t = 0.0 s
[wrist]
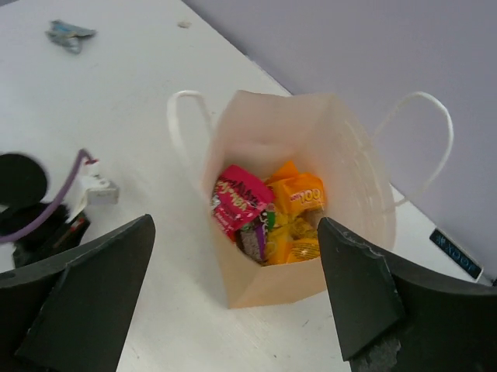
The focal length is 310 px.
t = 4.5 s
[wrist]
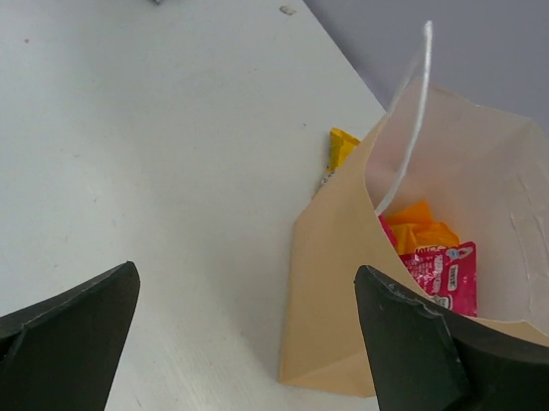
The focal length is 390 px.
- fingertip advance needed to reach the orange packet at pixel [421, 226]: 174mm.
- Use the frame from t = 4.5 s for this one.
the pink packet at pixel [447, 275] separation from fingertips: 277mm.
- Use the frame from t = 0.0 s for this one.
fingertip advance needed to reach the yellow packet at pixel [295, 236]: 133mm.
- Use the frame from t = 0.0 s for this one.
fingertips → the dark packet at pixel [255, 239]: 262mm.
